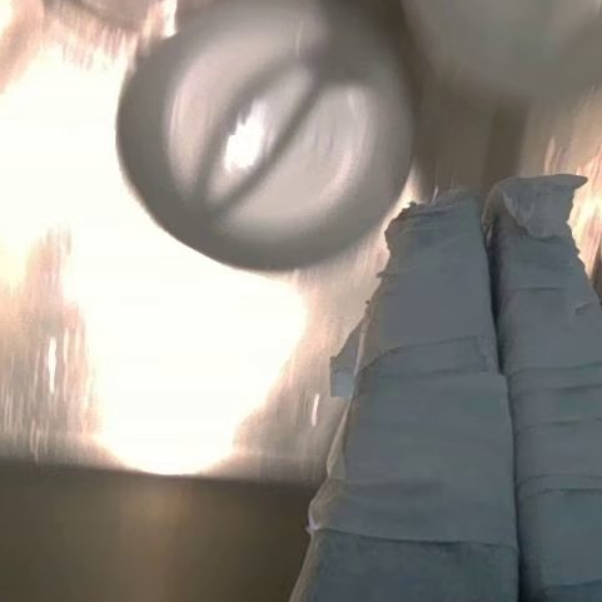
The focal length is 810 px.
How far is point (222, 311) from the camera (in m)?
0.390
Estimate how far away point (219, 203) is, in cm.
36.6
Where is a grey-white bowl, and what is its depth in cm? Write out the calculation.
Position in the image: (268, 127)
Endpoints: (189, 20), (351, 243)
Apparent span = sqrt((351 - 189)**2 + (243 - 20)**2) = 276 px
True span ~ 12.3 cm
Depth = focal length * true span / apparent span = 810 * 12.3 / 276 = 36.1 cm
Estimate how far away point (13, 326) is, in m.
0.382
